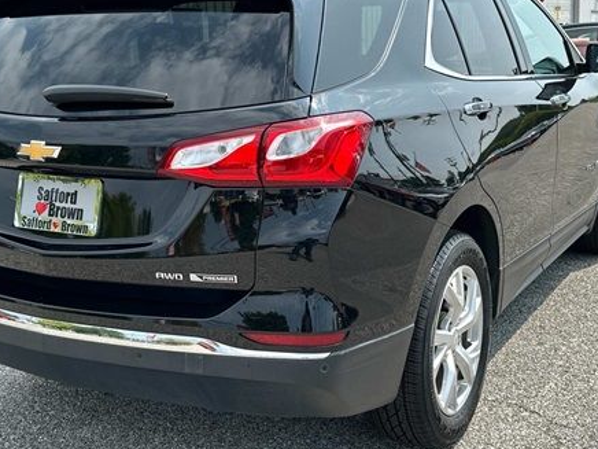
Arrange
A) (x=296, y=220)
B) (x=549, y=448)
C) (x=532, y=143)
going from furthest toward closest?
(x=532, y=143)
(x=549, y=448)
(x=296, y=220)

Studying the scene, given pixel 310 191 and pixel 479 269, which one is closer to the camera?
pixel 310 191

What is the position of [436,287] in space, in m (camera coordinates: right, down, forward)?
(0.47, 0.21, 2.86)

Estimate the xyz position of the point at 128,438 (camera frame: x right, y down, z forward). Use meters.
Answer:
(-0.66, 0.82, 3.26)

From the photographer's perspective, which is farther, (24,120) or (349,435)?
(349,435)

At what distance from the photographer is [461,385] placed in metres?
3.20

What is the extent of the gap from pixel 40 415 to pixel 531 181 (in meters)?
2.35

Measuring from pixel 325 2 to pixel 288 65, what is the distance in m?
0.32

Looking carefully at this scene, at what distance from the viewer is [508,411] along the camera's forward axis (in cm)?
342

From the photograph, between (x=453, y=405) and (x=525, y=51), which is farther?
(x=525, y=51)

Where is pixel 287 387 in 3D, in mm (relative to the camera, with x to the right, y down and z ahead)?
(-34, 477, 2471)

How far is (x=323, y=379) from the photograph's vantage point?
246 cm

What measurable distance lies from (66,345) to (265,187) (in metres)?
0.84

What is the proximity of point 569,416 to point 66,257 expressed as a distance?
206 cm

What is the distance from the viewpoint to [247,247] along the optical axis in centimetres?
241

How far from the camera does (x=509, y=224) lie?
353cm

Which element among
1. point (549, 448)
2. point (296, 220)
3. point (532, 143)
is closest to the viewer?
point (296, 220)

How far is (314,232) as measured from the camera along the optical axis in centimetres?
240

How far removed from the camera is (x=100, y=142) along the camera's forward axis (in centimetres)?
252

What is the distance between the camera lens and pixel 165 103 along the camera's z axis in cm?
250

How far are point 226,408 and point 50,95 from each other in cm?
113

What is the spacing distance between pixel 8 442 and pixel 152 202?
1.36 meters

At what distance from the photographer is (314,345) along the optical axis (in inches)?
96.0
